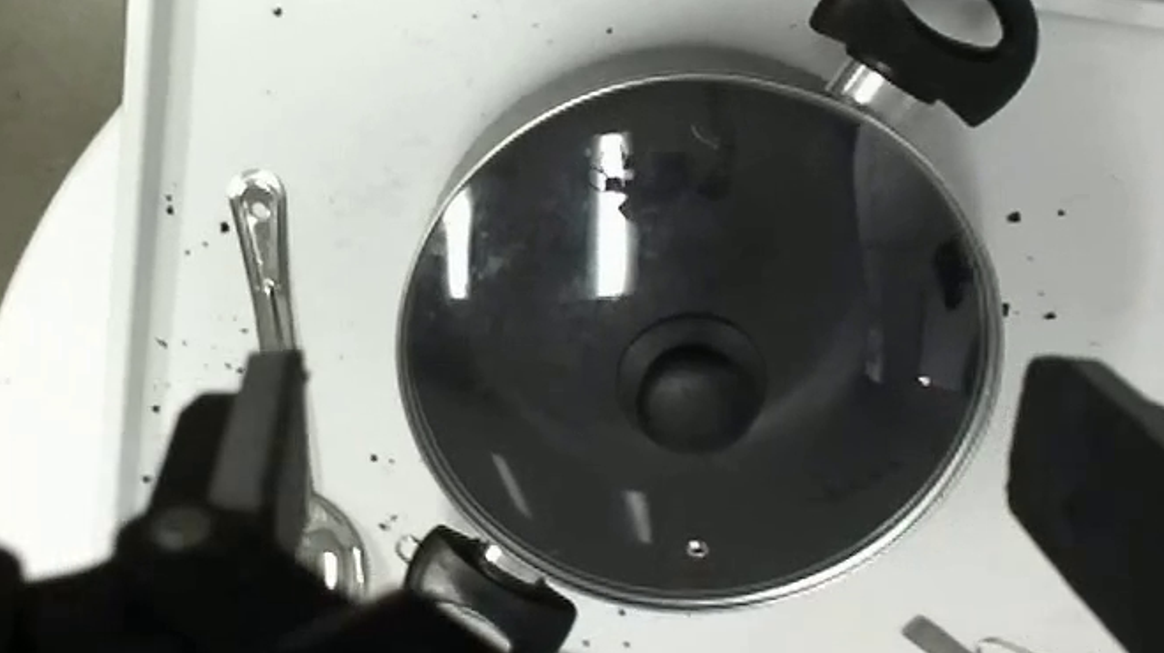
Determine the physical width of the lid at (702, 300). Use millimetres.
255 mm
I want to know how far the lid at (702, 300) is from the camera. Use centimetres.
54.9 cm
